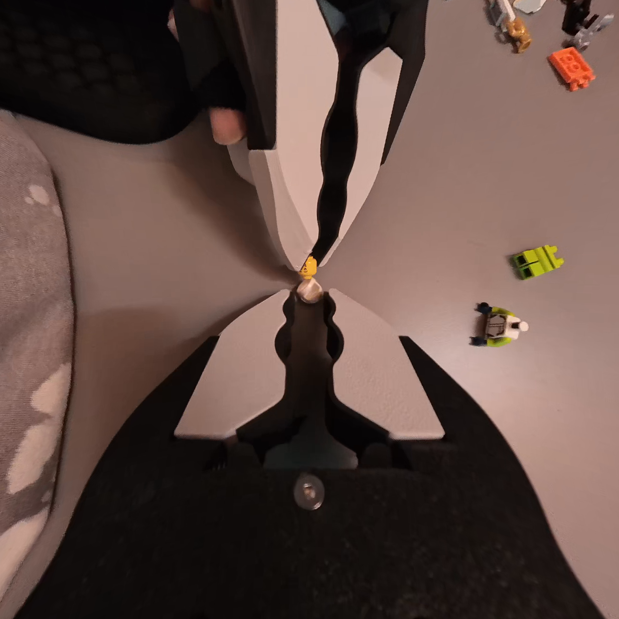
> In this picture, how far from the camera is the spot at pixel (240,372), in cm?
8.0 cm
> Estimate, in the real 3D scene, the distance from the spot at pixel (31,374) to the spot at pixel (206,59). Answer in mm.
156 mm
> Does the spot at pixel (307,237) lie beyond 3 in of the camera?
yes
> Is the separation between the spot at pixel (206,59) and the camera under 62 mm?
no
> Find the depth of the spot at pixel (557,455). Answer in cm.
13.8 cm
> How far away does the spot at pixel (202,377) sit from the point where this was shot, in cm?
7.8 cm
